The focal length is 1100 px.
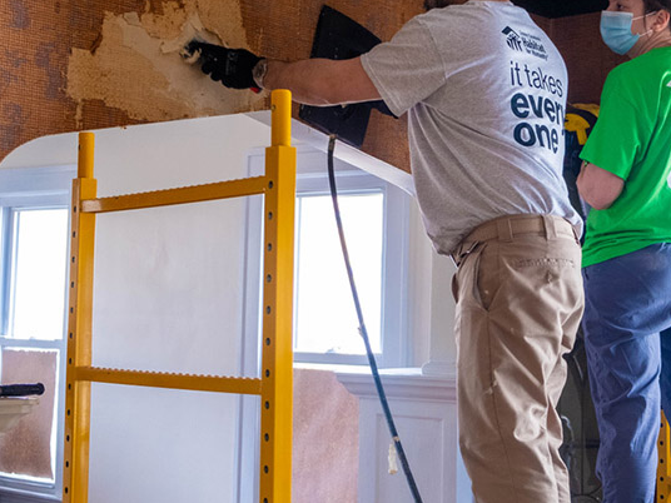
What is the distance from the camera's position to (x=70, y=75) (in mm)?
2567

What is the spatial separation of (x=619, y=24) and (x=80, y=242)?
1.50 meters

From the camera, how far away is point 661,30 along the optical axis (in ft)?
9.37

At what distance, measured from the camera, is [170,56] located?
9.04 feet

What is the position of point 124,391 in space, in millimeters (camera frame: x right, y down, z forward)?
(-963, 636, 5161)

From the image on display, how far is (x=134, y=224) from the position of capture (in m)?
5.12

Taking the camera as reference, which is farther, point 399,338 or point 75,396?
point 399,338

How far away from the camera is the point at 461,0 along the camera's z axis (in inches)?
97.3

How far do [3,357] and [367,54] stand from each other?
4.02 meters

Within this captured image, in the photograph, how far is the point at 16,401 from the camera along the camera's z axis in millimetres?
2358

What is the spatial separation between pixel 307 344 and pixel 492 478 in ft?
8.27

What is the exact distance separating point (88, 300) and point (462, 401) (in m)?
0.94

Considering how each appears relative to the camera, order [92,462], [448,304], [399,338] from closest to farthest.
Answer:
[448,304] < [399,338] < [92,462]

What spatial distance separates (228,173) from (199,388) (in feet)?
8.99

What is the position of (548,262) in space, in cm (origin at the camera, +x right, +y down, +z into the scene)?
(44, 2, 223)

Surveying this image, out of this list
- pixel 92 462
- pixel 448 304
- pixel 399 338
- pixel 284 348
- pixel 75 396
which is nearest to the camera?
pixel 284 348

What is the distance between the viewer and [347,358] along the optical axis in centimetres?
450

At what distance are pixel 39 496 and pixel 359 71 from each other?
3.78 metres

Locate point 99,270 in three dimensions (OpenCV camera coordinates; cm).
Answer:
(-110, 9, 522)

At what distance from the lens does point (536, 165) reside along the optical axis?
89.8 inches

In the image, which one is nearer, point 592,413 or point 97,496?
point 592,413

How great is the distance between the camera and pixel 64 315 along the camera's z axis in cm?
560

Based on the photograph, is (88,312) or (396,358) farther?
(396,358)
